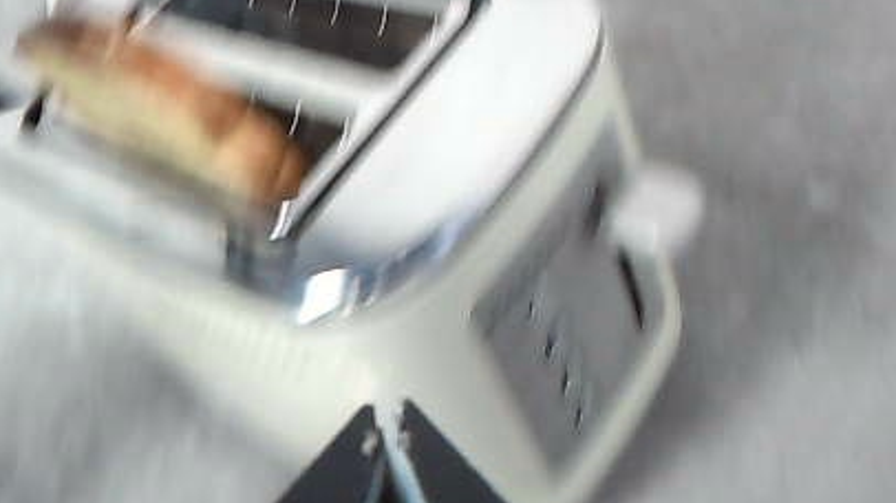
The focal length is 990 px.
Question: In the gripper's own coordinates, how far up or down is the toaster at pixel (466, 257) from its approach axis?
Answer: down: 33 mm

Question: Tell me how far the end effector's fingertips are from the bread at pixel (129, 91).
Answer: about 225 mm

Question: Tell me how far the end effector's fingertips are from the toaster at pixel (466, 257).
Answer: about 157 mm

